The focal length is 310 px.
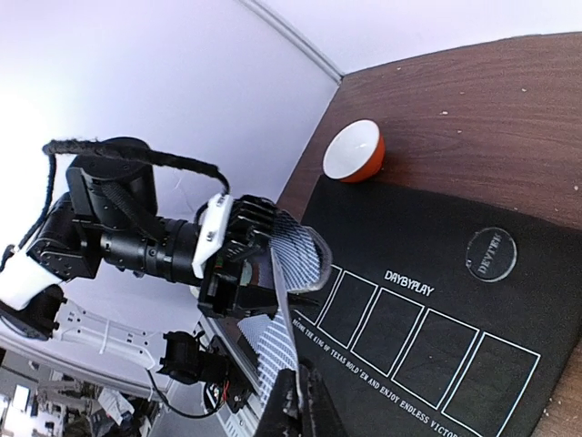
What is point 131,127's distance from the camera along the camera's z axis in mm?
578

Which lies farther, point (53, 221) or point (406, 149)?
point (406, 149)

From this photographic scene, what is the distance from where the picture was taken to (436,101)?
46.4 centimetres

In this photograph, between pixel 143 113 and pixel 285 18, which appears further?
pixel 285 18

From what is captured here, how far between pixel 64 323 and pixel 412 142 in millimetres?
625

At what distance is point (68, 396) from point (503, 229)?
5.038ft

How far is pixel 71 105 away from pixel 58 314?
420mm

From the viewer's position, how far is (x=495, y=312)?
261mm

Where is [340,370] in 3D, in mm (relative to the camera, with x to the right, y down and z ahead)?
(60, 205, 376)

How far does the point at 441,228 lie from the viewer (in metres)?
0.358

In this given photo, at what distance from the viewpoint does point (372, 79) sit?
64.6cm

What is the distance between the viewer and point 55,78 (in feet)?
1.525

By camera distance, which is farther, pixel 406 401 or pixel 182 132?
pixel 182 132

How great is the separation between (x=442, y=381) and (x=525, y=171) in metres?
0.261

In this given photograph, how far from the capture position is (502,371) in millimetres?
223

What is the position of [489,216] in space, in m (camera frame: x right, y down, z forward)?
(0.226, 0.000, 0.310)

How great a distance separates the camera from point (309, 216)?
0.577 meters
